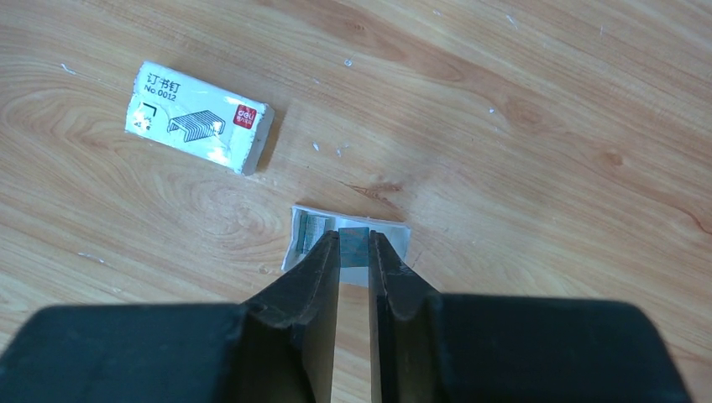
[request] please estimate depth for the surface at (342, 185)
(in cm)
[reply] I'd estimate 17.0cm.
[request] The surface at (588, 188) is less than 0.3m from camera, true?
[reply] Yes
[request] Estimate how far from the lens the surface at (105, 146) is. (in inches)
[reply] It's about 6.5in away.
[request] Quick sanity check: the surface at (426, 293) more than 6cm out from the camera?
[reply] Yes
